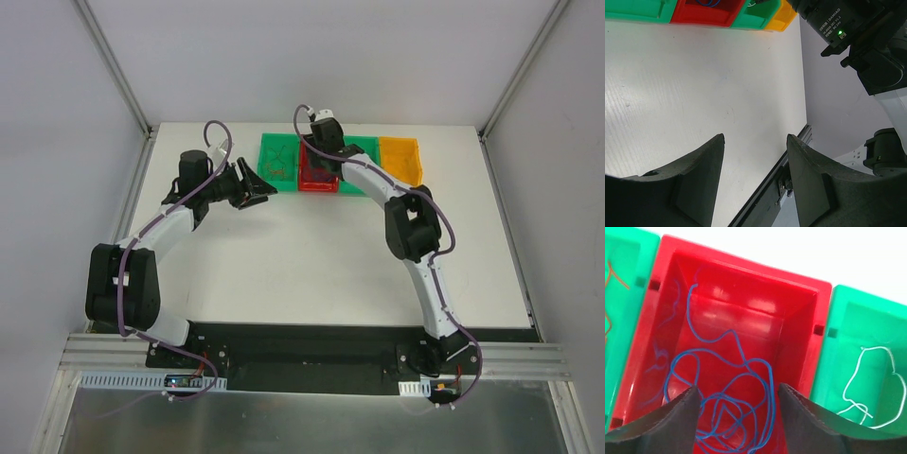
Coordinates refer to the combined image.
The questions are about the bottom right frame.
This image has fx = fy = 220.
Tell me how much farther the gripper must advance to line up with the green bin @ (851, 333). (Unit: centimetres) around 7.0 cm
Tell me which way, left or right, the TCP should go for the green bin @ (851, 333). right
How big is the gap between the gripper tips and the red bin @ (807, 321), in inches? around 2.7 in
